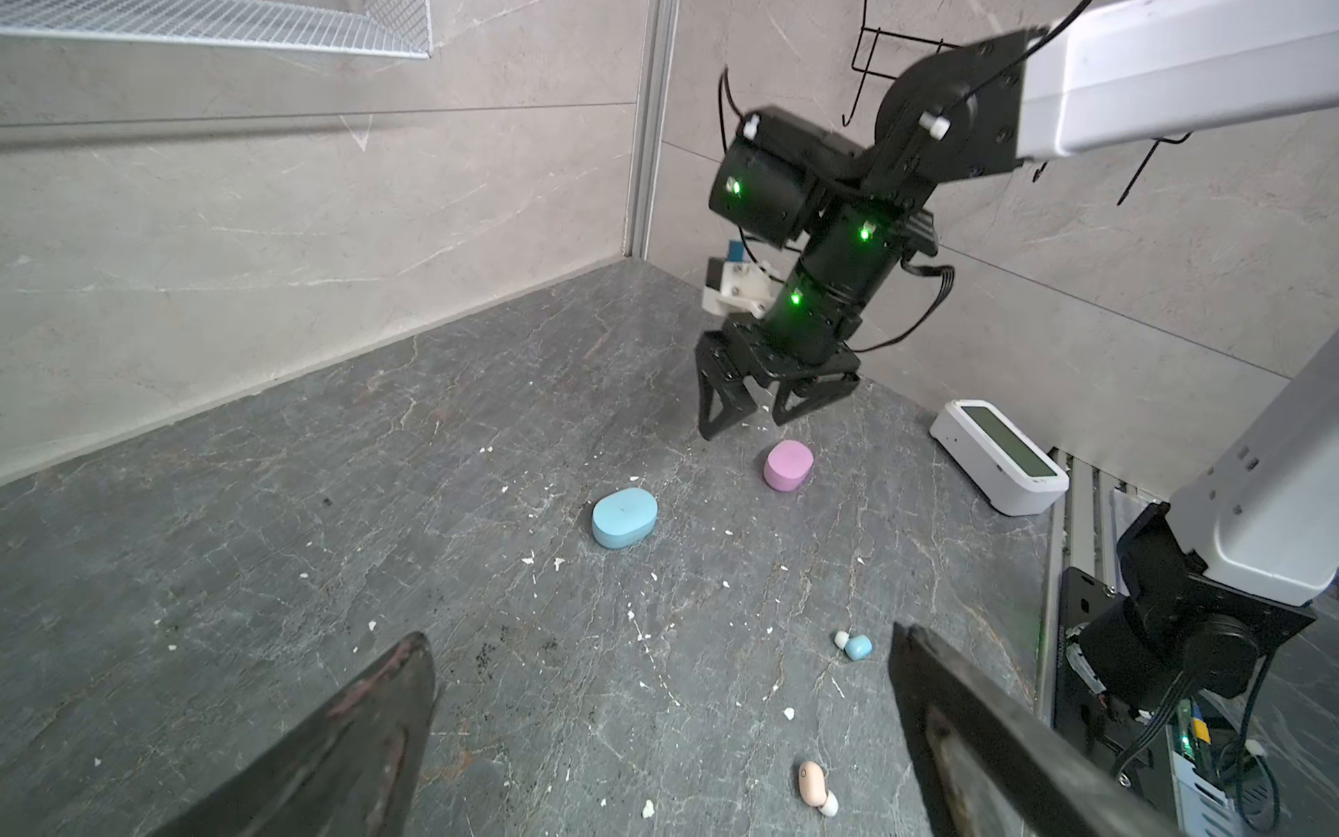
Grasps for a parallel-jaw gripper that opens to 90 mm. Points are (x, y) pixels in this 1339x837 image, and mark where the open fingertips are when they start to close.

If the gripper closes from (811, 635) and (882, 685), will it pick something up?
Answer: No

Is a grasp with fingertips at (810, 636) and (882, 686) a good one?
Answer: No

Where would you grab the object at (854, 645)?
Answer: [[849, 617], [852, 688]]

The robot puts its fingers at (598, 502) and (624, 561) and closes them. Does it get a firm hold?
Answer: Yes

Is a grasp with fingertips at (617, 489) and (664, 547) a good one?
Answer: Yes

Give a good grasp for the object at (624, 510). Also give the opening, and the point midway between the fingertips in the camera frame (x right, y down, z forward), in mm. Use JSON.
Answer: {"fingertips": [[596, 497], [653, 557]], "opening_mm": 79, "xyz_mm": [-41, 108, 419]}

